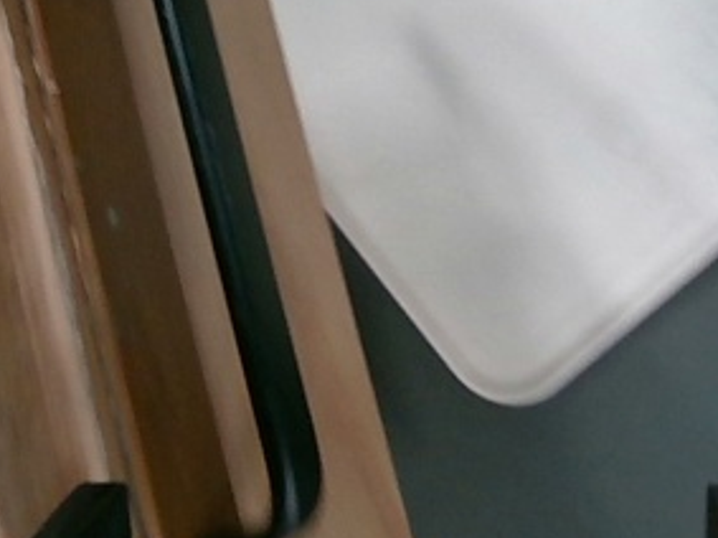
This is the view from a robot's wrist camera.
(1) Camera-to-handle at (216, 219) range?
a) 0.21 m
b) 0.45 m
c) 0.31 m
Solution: a)
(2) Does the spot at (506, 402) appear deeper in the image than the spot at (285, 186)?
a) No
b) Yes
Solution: b)
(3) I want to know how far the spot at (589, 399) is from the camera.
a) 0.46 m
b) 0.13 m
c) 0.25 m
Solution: a)
